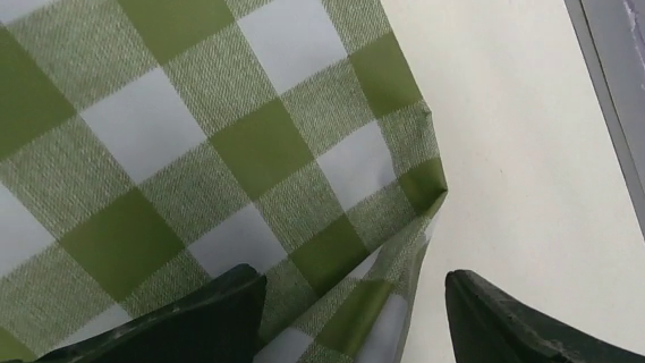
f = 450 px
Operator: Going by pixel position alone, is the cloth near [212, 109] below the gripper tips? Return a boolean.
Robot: false
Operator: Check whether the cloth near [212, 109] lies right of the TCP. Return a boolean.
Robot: false
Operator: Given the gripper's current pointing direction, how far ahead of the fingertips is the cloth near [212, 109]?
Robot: 24 mm
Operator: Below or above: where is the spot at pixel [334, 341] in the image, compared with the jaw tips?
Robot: below
